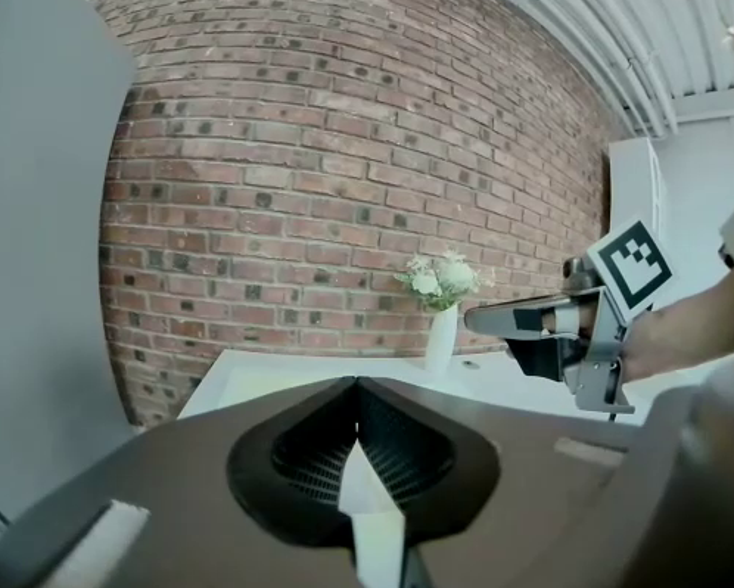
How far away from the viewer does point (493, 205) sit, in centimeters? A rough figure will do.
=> 66 cm
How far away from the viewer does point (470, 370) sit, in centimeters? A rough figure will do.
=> 65 cm
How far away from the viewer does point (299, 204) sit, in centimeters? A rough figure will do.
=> 51 cm
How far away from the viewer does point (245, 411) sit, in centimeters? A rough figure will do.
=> 7 cm
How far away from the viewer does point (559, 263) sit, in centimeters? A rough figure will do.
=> 84 cm
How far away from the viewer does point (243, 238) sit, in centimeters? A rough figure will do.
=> 49 cm
